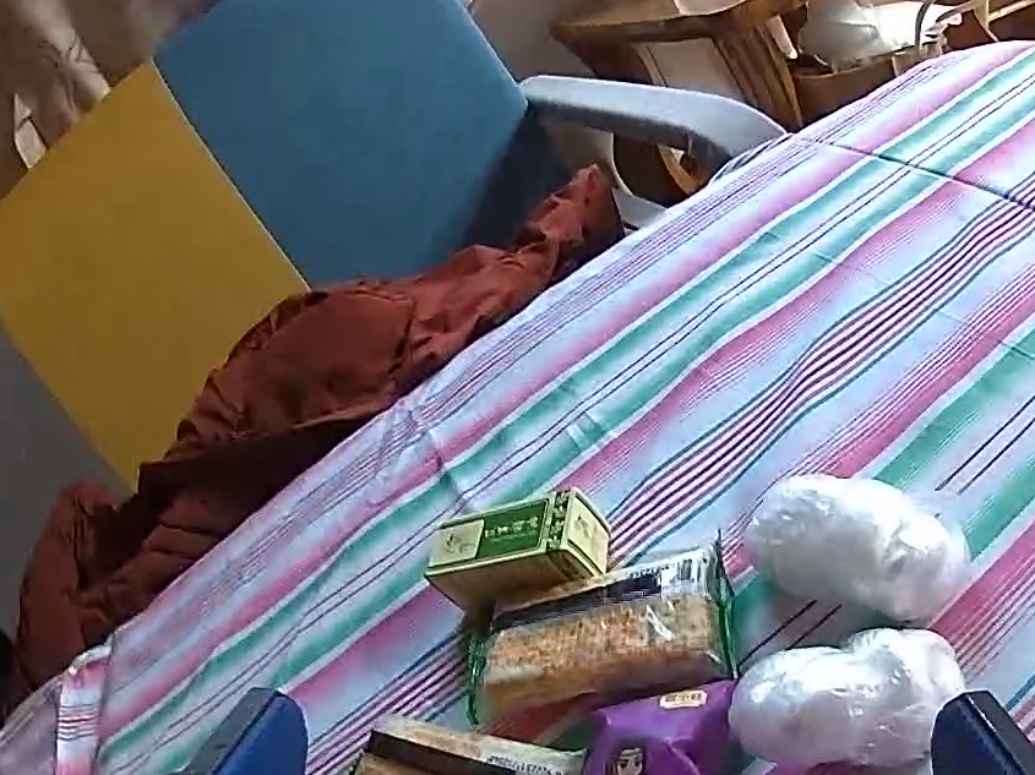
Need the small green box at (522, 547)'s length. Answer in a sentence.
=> My estimate is 0.081 metres.
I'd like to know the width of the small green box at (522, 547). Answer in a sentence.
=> My estimate is 0.038 metres.
